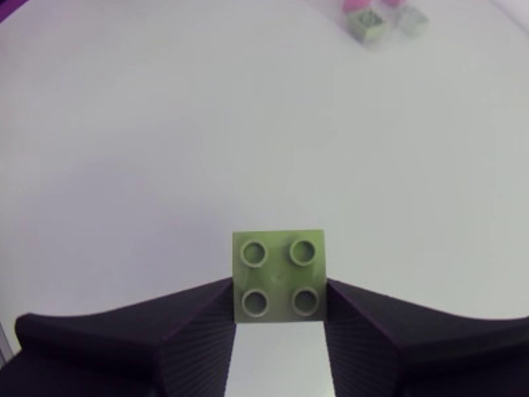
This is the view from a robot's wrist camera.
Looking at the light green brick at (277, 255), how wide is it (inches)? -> 1.2 in
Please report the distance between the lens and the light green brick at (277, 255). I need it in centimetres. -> 10.2 cm
